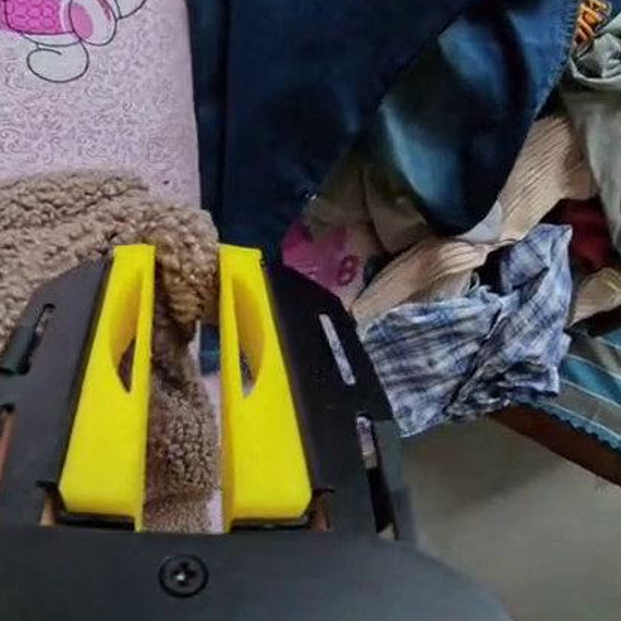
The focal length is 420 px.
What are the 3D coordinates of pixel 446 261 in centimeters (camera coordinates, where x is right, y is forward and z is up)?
(17.6, 53.8, 5.8)

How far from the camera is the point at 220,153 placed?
11.79 inches

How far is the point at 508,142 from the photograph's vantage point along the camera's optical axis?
1.097 ft

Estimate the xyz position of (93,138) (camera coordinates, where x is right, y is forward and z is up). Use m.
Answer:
(-0.135, 0.228, 0.111)

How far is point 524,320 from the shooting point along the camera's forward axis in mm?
630

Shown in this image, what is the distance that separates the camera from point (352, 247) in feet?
1.719

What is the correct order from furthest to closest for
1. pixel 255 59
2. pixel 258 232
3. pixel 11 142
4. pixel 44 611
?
pixel 258 232, pixel 255 59, pixel 11 142, pixel 44 611

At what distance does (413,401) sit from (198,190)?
1.942 feet

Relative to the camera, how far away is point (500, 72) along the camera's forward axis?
0.300 m

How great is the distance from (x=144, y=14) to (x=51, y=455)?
280 millimetres

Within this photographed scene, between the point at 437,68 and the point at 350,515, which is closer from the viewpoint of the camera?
the point at 350,515

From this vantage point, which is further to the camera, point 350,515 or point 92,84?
point 92,84

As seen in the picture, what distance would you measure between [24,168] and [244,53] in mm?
164

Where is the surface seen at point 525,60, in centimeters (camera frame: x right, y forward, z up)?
(18.9, 29.1, 18.6)

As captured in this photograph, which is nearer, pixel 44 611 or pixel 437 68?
pixel 44 611

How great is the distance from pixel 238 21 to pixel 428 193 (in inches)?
8.29

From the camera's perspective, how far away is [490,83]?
1.000 ft

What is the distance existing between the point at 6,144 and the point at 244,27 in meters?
0.173

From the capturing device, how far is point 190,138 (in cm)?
28.9

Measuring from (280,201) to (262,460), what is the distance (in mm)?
254

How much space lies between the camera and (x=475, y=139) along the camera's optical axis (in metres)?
0.340

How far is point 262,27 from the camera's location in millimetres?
233

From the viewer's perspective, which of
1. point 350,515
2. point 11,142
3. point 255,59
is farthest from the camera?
point 255,59
